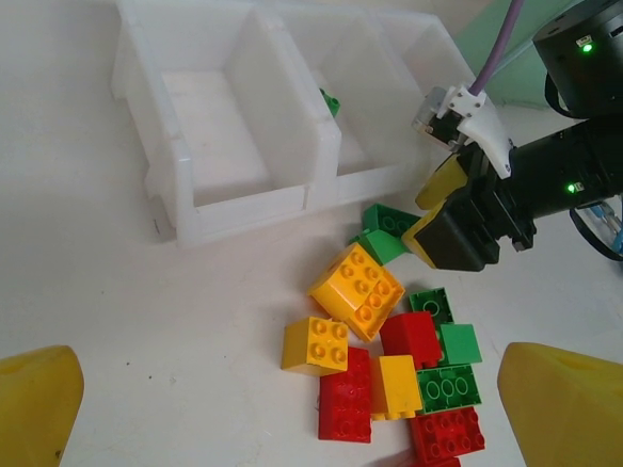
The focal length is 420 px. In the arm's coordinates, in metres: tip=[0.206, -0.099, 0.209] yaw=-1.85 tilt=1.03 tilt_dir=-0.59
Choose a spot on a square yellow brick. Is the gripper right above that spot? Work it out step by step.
Square yellow brick: pixel (344, 286)
Where the gripper would land: (139, 415)
Offset right in the picture ≈ 0.127 m
Offset up in the picture ≈ 0.086 m
Picture right, in the arm's axes = (cos(yaw), sin(yaw)) = (cos(-1.85), sin(-1.85)) = (-0.276, -0.961)
Picture up, in the arm's axes = (-sin(yaw), cos(yaw)) = (0.961, -0.276)
Move = offset right × picture right + offset up × picture up = 0.127 × (-0.276, -0.961) + 0.086 × (0.961, -0.276) = (0.048, -0.146) m
Goal = tip + move = (0.206, -0.099) + (0.048, -0.146) = (0.254, -0.245) m
Distance to move = √(0.048² + (-0.146)²) = 0.154 m
Lined up (within 0.02 m)? 0.154 ≥ 0.02, so no
